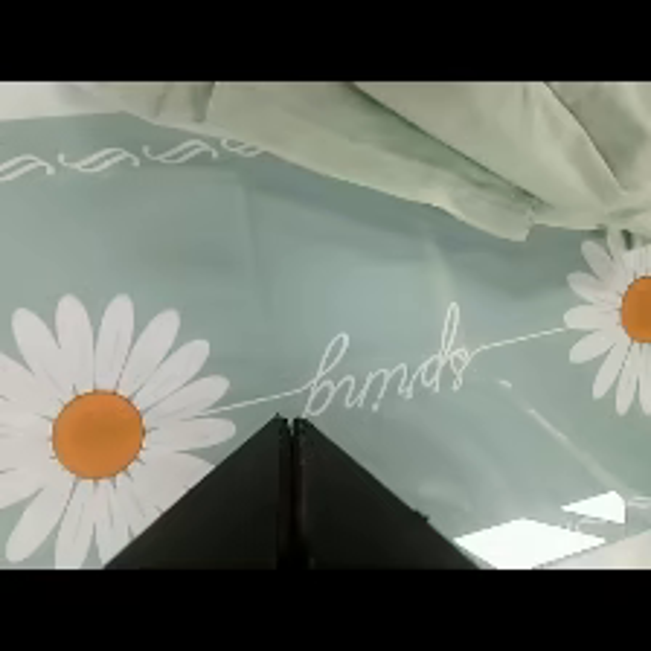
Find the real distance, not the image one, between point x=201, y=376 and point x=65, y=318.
6.3 centimetres
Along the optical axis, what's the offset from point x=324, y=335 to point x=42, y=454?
-4.6 centimetres
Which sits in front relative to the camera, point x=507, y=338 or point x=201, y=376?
Point x=201, y=376
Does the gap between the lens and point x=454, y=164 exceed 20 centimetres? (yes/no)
Yes
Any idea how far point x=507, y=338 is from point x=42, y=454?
23.8 centimetres
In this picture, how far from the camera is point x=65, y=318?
28.6 centimetres
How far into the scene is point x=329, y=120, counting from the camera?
32.5 centimetres
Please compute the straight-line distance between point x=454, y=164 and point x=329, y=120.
7.2 centimetres
